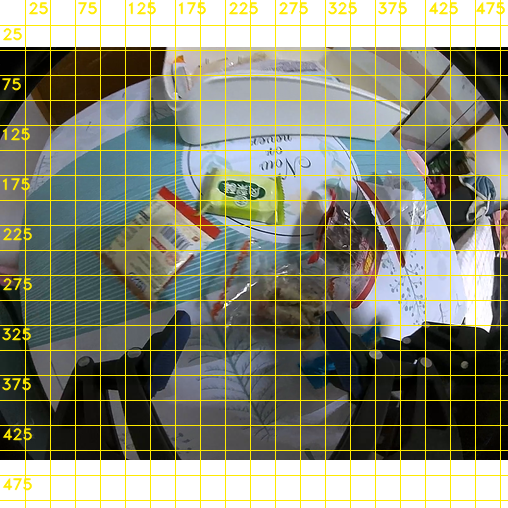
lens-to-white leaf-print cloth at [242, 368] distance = 13.3 centimeters
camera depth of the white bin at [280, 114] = 15.0 centimeters
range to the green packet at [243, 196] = 14.4 centimeters
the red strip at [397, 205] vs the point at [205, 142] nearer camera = the red strip at [397, 205]
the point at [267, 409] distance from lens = 12.7 centimeters
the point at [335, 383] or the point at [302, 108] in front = the point at [335, 383]
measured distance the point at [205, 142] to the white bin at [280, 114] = 8.1 centimeters
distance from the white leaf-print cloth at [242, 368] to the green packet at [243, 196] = 13.1 centimeters
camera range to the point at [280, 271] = 13.9 centimeters
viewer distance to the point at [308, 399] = 13.2 centimeters
